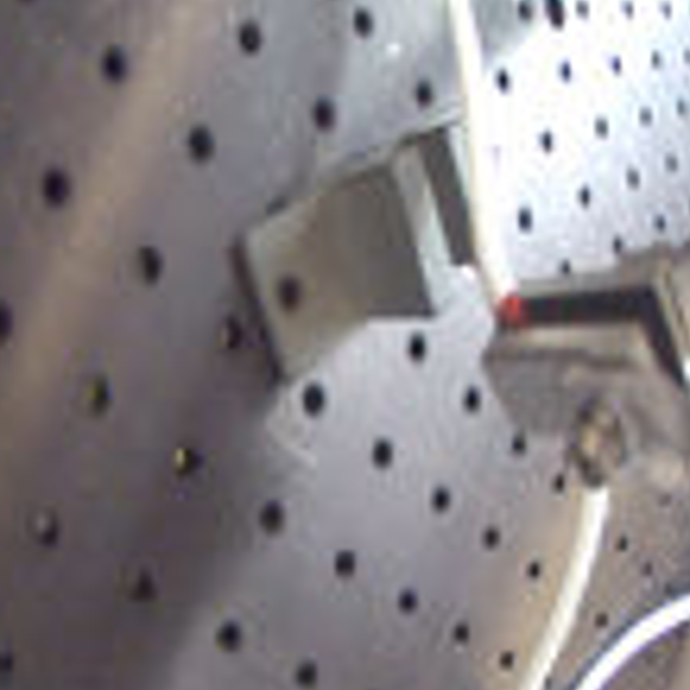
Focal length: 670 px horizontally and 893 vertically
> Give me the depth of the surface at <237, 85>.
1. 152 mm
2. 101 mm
1
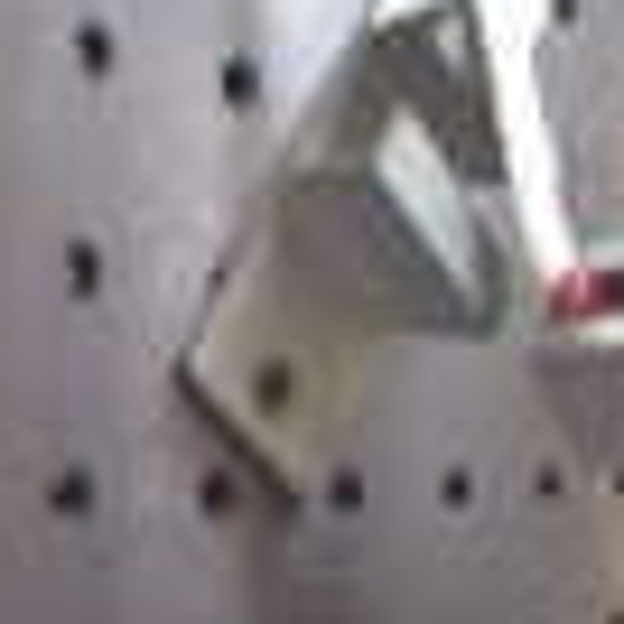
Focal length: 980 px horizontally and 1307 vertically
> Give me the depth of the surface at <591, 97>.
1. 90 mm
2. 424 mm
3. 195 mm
3
